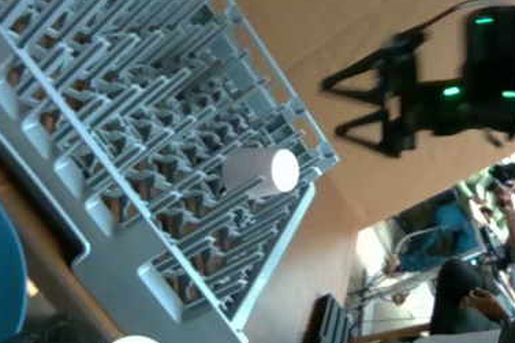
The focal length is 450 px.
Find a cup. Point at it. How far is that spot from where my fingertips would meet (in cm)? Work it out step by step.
Where the fingertips would meet: pixel (291, 340), depth ≈ 9.5 cm
Cup: pixel (252, 161), depth ≈ 59.3 cm
Ahead = object depth − fingertip depth = 59.3 − 9.5 = 49.8 cm
Right of the fingertips ≈ -5.7 cm
Down from the fingertips ≈ -6.2 cm
Distance = √(ahead² + right² + down²) = √(49.8² + (-5.7)² + (-6.2)²) = 50.5 cm
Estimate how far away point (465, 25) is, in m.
0.496
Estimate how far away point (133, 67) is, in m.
0.570
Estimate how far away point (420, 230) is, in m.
3.221
